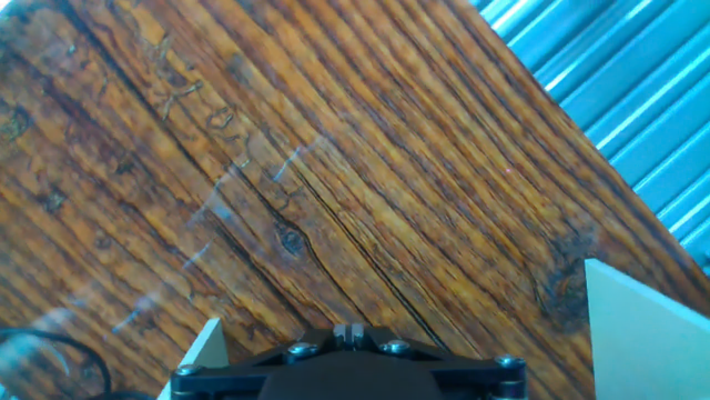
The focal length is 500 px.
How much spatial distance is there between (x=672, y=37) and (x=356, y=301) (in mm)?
408

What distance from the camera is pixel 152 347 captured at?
516 millimetres

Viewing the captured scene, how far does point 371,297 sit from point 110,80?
0.330 metres

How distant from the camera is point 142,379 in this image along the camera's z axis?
520 millimetres

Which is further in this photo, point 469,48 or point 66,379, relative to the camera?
point 66,379

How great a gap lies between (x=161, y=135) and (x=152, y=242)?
0.353 feet

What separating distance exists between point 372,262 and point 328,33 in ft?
0.752

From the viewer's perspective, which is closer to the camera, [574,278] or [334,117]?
[334,117]

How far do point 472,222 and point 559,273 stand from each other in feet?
0.353

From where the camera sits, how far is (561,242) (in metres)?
0.517

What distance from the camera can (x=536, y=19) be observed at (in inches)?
19.08

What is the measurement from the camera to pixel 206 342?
1.513 ft

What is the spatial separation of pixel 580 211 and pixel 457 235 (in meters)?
0.127

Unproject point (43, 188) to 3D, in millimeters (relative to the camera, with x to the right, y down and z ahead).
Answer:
(-306, -7, 490)

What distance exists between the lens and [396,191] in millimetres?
503

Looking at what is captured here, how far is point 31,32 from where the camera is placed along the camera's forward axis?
469 millimetres

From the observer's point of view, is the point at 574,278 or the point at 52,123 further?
the point at 574,278

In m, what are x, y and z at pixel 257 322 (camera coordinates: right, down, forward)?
(-0.103, 0.131, 0.517)

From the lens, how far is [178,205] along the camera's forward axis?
19.58 inches

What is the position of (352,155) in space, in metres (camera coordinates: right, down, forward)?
(-0.006, -0.040, 0.496)

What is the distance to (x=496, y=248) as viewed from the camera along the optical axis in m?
0.515
